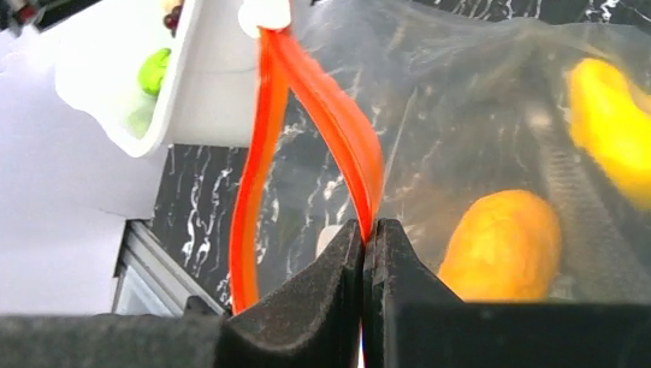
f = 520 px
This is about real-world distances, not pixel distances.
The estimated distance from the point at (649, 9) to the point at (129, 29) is 627 millimeters.
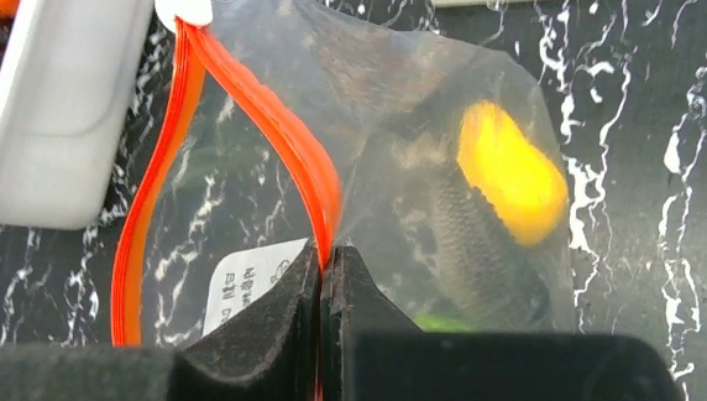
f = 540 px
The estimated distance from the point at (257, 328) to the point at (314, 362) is 39 millimeters.
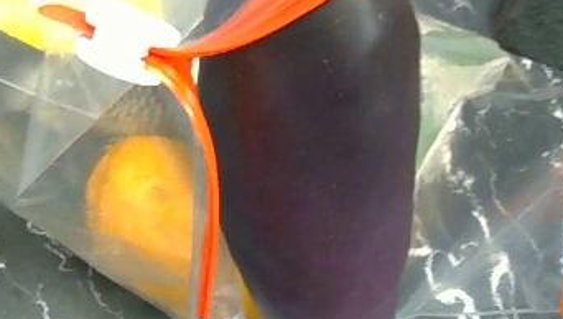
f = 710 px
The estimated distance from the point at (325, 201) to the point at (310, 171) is 7 millimeters.
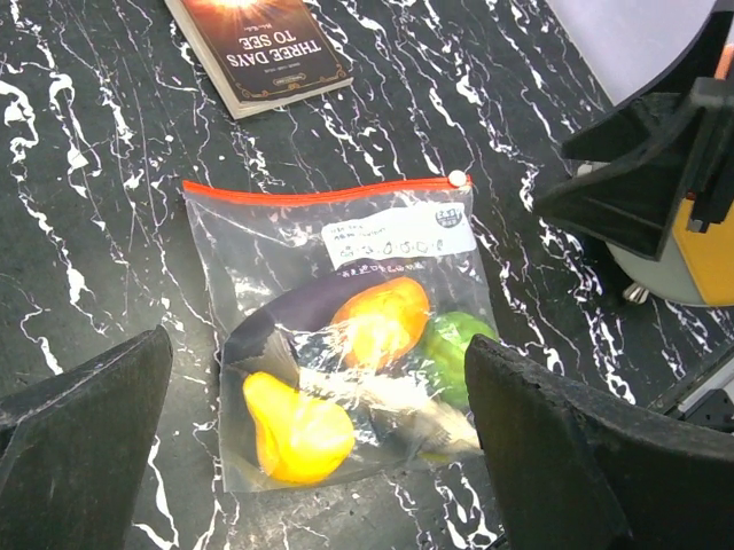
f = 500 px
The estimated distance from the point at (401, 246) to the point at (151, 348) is 304 millimeters.
